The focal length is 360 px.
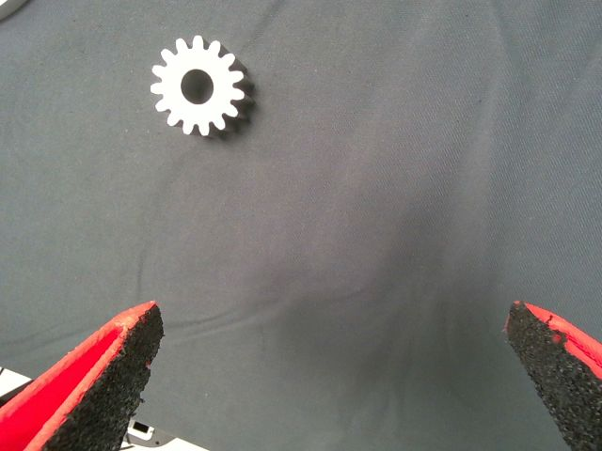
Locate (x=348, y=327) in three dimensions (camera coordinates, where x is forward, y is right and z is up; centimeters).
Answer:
(20.4, 2.5, -5.3)

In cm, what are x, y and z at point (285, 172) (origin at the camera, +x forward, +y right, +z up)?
(18.7, -1.0, 3.1)

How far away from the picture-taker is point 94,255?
0.201 m

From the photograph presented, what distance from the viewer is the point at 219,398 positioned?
217 mm

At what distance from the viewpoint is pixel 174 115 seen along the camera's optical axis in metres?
0.159

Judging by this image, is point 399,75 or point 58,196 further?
point 58,196

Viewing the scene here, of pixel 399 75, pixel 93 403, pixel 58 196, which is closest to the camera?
pixel 93 403

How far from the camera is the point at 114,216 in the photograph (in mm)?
196

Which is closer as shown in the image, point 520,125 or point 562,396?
point 562,396

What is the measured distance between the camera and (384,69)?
174 millimetres

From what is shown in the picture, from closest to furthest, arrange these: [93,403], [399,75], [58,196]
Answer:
1. [93,403]
2. [399,75]
3. [58,196]

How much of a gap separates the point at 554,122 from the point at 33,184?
0.889 feet

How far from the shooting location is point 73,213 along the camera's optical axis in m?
0.196

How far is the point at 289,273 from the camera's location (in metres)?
0.199

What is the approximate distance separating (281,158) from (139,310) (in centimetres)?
11.5

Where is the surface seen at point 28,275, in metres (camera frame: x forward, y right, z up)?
(0.206, -0.158, -0.025)

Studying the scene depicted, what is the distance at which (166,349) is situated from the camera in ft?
0.696

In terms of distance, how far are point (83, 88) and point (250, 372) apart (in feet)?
0.583

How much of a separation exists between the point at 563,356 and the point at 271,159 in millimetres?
145

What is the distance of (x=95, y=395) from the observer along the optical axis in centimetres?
6.8

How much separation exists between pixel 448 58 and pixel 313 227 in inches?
4.13

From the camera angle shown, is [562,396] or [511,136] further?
[511,136]

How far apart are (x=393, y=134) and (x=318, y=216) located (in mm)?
56
